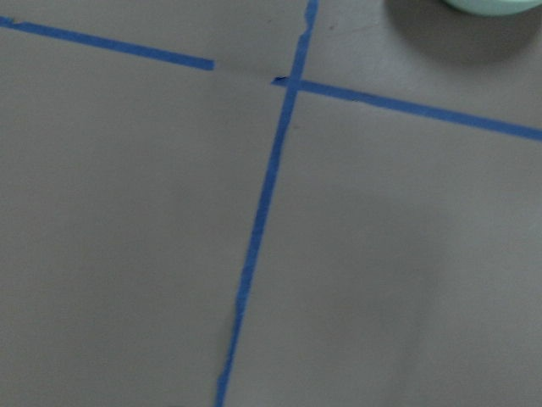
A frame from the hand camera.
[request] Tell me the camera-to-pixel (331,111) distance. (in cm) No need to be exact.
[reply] 34
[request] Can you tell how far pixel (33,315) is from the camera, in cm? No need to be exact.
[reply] 33
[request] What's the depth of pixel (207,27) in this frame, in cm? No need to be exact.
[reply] 35
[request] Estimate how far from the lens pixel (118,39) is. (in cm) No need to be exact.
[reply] 35
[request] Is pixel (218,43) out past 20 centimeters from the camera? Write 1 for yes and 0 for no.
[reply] 1
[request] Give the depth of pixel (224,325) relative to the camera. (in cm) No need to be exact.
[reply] 32
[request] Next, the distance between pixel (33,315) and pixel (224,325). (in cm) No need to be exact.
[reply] 16
